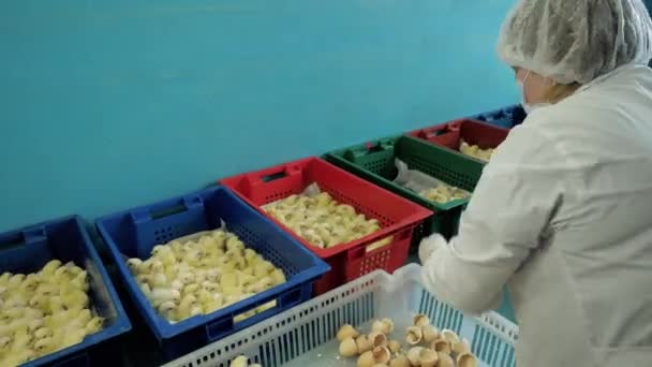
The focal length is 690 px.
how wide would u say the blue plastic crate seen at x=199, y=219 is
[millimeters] 408
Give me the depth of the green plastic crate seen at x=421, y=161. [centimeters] 218.0
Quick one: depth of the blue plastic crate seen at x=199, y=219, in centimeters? 183.0
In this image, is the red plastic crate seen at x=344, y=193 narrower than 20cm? no
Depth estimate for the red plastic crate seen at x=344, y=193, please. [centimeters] 197.1
